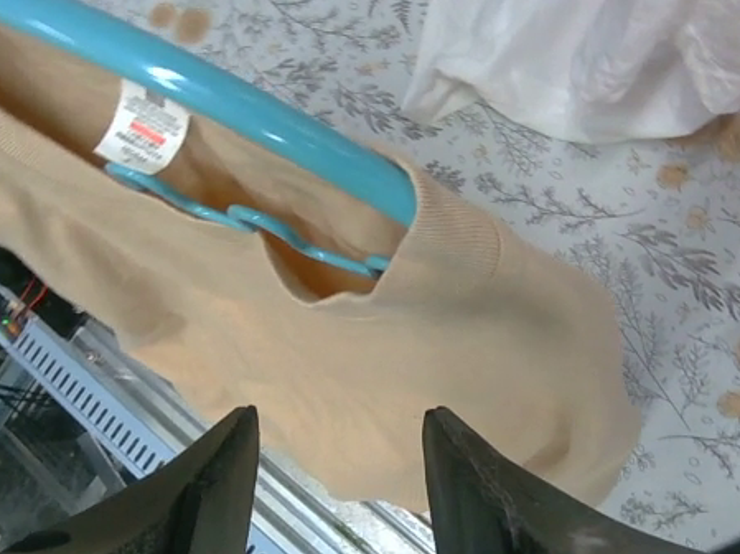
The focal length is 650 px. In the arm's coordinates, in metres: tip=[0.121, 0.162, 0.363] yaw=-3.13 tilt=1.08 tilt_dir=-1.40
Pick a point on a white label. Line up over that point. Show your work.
White label: at (145, 136)
Where the gripper would land: (483, 439)
Offset right in the picture ≈ -0.075 m
Offset up in the picture ≈ 0.094 m
Picture right, in the arm's axes = (cos(yaw), sin(yaw)) = (cos(-3.13), sin(-3.13)) = (-1.000, -0.012)
Picture up, in the arm's axes = (-sin(yaw), cos(yaw)) = (0.012, -1.000)
Move = offset right × picture right + offset up × picture up = -0.075 × (-1.000, -0.012) + 0.094 × (0.012, -1.000) = (0.076, -0.093) m
New position = tip + move = (0.121, 0.162) + (0.076, -0.093) = (0.197, 0.069) m
Length of the move = √(0.076² + (-0.093)²) = 0.120 m
Lined up already (within 0.02 m)? 0.120 ≥ 0.02, so no
